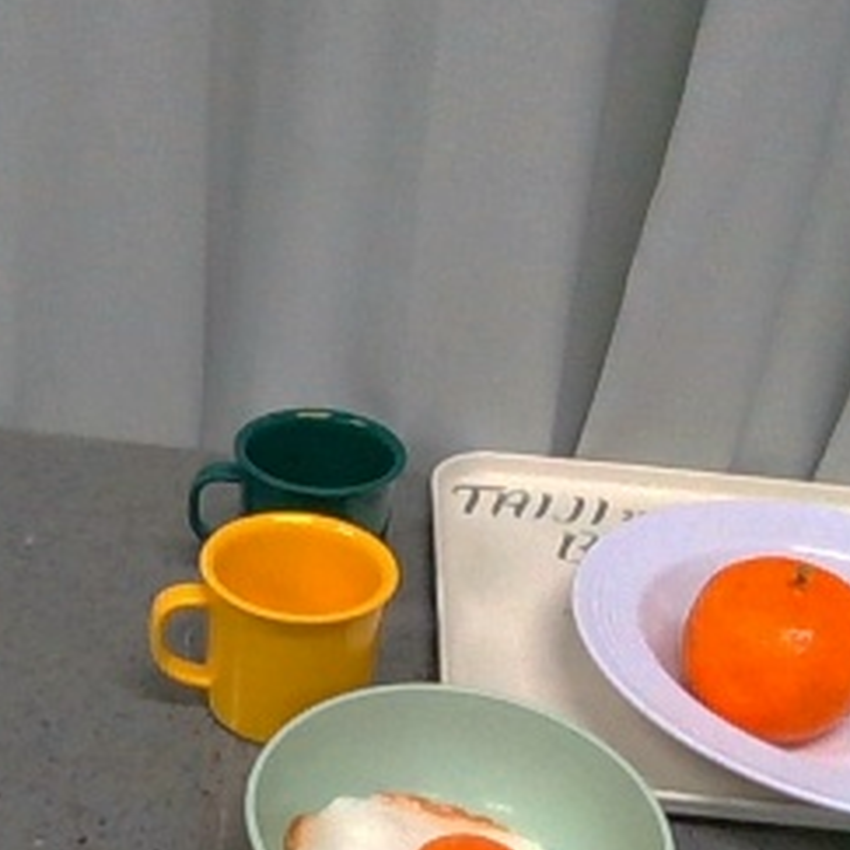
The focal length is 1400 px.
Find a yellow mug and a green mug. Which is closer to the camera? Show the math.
Yellow mug: at (292, 592), depth ≈ 56.1 cm
Green mug: at (302, 459), depth ≈ 64.6 cm
Compare the depths: 56.1 < 64.6
Answer: yellow mug
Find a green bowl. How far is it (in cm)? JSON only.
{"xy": [494, 757], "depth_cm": 48.8}
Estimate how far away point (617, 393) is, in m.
0.70
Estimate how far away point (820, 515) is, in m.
0.67
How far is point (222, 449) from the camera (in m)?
0.76
